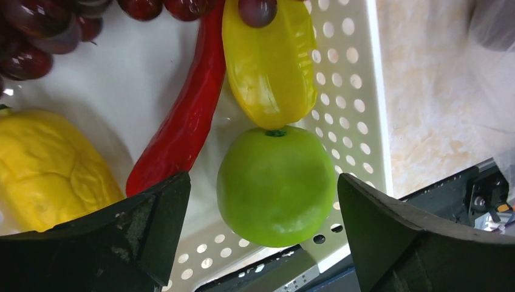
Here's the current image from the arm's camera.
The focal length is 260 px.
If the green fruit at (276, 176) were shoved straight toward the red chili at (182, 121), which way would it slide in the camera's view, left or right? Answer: Left
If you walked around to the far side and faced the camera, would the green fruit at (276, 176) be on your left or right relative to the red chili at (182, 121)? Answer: Left
